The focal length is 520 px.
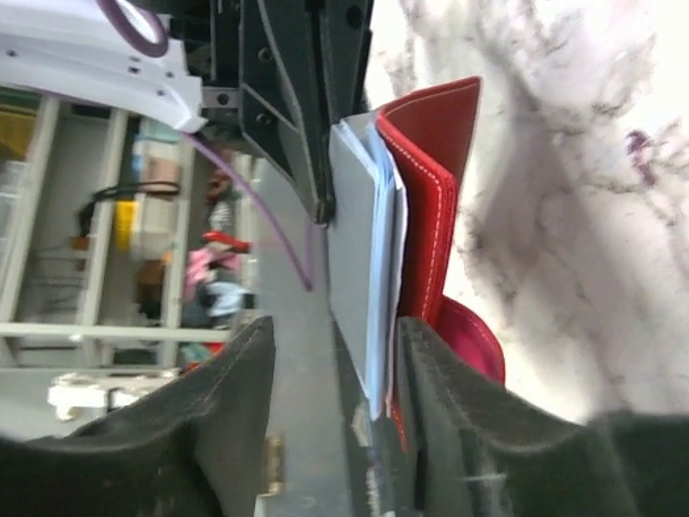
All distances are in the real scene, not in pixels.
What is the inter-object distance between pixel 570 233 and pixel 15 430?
2.570m

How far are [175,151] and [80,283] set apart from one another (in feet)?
2.625

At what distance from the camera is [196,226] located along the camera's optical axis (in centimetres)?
255.9

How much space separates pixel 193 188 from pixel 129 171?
0.308 metres

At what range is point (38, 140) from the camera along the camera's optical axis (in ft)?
8.127

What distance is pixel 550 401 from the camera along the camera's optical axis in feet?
0.755

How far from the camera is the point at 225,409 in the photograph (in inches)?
3.79

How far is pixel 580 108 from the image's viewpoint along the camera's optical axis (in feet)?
0.741

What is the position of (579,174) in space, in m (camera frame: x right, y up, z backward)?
(0.104, 0.037, -0.224)

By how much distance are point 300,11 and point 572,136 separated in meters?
0.131

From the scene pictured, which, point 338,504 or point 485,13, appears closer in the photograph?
point 485,13

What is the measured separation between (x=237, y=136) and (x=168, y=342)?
1.981 metres

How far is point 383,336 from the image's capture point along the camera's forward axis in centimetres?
17.0

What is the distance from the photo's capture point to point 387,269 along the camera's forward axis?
159 mm

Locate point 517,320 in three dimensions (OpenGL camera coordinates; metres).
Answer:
(0.087, -0.031, -0.257)

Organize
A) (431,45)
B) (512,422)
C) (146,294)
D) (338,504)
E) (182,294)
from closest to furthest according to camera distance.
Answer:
(512,422) < (431,45) < (338,504) < (182,294) < (146,294)

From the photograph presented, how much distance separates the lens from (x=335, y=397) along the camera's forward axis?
50.2 centimetres

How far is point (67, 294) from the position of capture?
7.684ft

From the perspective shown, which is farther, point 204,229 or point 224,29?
point 204,229

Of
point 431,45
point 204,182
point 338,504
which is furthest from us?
point 204,182

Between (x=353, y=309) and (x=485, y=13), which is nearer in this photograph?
(x=353, y=309)

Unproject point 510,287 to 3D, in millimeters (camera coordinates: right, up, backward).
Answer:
(86, -15, -264)
